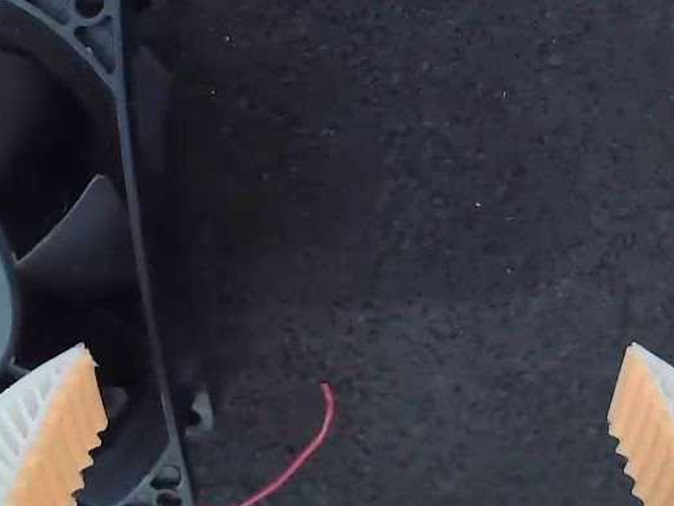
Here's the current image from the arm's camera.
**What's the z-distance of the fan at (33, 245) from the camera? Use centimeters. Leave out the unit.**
10.4

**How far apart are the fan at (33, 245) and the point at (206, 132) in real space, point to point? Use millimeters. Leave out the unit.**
38

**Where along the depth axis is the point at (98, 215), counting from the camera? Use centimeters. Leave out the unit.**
10.2

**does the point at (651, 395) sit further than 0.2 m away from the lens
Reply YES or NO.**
NO

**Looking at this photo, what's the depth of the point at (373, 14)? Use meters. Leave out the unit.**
0.118

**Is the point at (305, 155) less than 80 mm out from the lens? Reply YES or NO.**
NO

